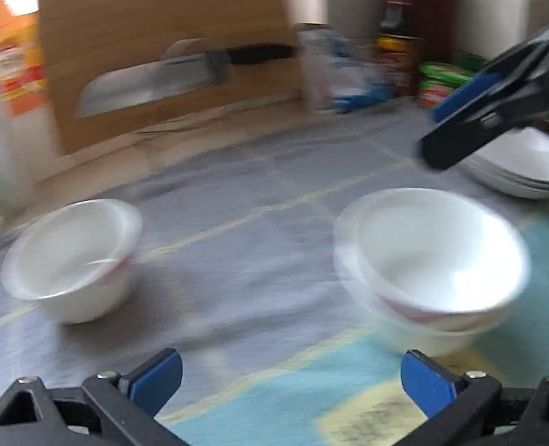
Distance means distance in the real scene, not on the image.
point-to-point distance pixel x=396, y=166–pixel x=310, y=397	31 cm
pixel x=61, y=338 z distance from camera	24 cm
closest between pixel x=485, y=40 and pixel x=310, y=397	pixel x=310, y=397
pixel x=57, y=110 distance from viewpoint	37 cm
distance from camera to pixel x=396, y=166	42 cm
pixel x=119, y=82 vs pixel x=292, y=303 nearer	pixel x=292, y=303
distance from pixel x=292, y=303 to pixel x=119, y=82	34 cm
